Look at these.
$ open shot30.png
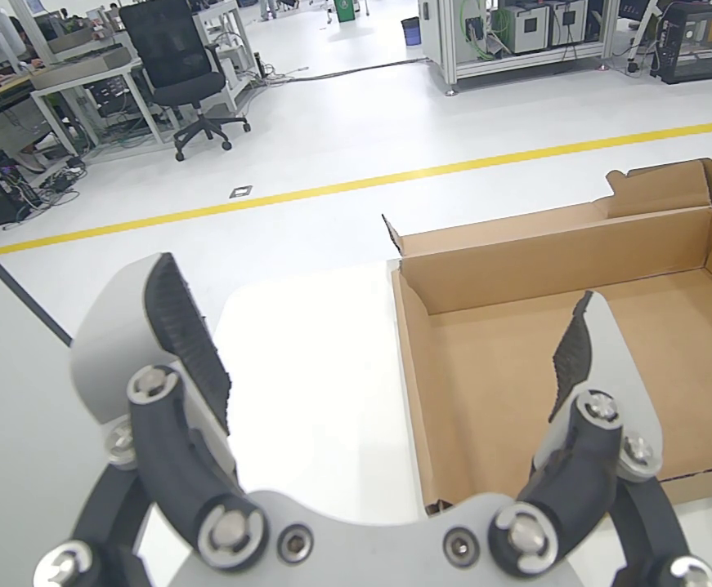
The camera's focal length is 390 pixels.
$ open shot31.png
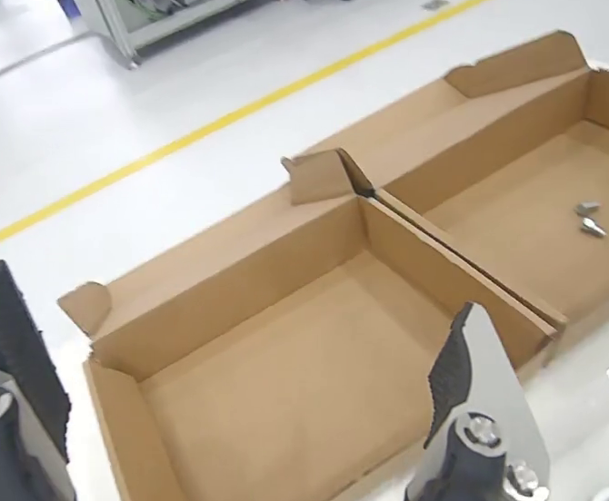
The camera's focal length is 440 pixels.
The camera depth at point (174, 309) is 0.41 m.
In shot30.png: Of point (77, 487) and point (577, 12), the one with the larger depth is point (577, 12).
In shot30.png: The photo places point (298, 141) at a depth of 2.67 m.
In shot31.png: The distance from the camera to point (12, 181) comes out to 2.11 m.
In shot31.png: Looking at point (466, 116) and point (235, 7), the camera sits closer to point (466, 116).
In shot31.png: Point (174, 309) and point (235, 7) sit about 3.27 m from each other.
